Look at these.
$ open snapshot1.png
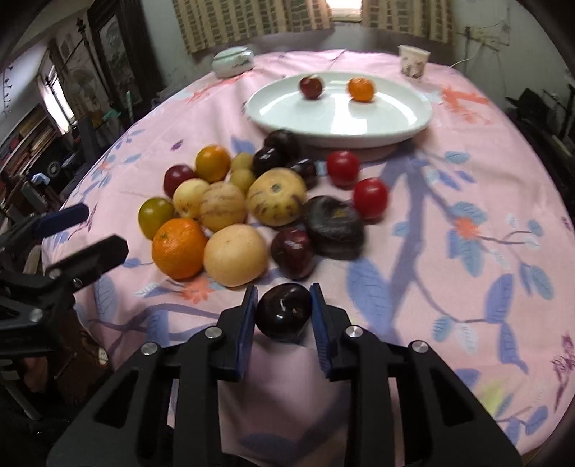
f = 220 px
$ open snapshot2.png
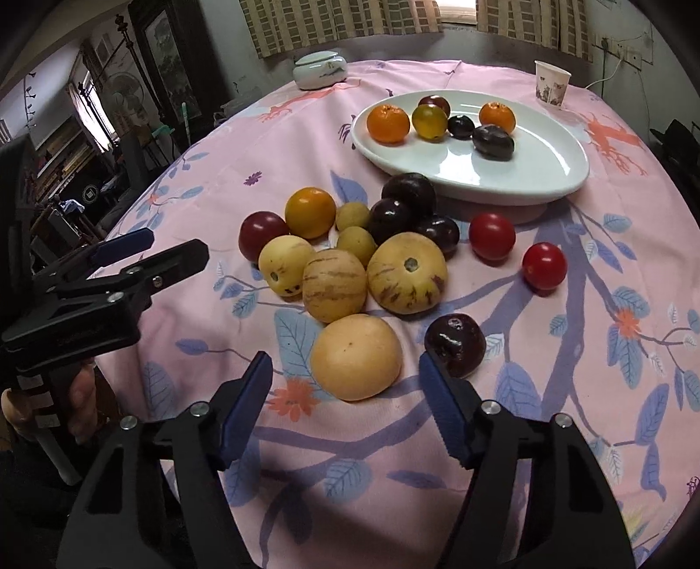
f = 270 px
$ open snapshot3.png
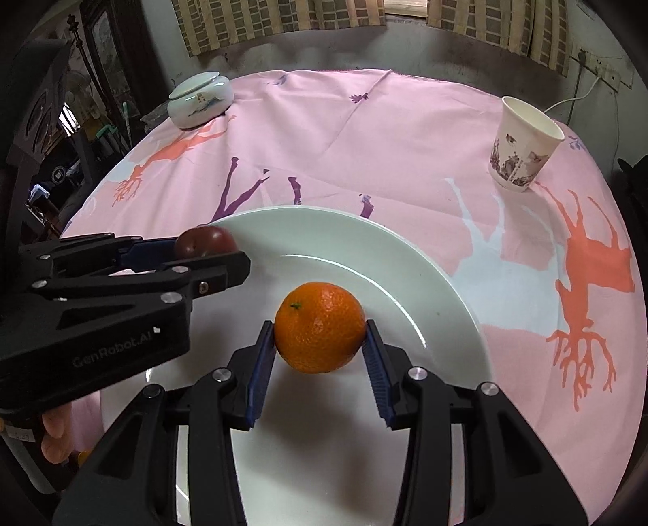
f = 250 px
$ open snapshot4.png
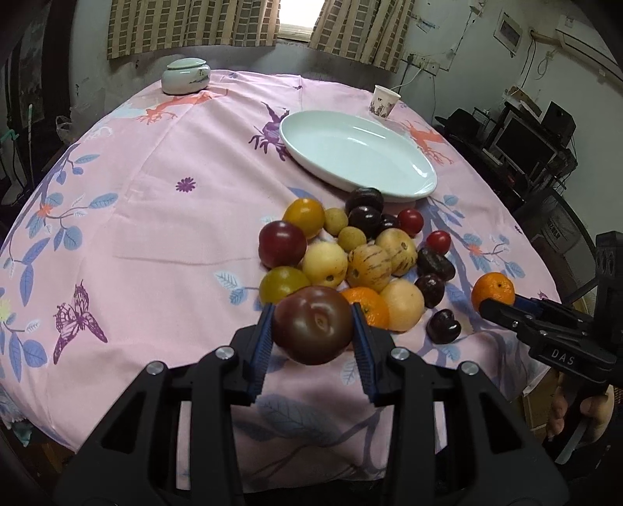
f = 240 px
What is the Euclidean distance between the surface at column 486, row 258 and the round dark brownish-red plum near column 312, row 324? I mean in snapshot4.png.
313 millimeters
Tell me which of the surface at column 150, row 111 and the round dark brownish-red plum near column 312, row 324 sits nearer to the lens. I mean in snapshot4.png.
The round dark brownish-red plum near column 312, row 324
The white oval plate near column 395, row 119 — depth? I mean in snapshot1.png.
241 millimeters
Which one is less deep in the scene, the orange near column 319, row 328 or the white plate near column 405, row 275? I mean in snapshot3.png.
The orange
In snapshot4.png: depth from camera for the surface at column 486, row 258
281 millimeters
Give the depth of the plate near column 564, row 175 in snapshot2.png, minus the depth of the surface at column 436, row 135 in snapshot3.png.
-68 millimeters
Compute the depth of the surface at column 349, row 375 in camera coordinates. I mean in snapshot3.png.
134 millimeters
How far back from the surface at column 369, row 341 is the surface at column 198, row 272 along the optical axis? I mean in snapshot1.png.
92 millimeters
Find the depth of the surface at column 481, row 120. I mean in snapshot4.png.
1107 millimeters
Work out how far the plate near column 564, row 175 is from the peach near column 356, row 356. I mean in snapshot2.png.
256 millimeters
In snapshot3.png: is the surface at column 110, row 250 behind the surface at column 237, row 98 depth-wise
No
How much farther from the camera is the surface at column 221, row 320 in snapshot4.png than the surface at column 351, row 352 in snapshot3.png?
63 millimeters
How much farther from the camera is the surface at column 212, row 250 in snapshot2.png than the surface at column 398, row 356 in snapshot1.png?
167 millimeters
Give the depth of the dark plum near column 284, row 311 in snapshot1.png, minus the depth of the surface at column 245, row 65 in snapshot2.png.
-1010 millimeters
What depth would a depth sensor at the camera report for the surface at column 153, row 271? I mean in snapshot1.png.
166 millimeters
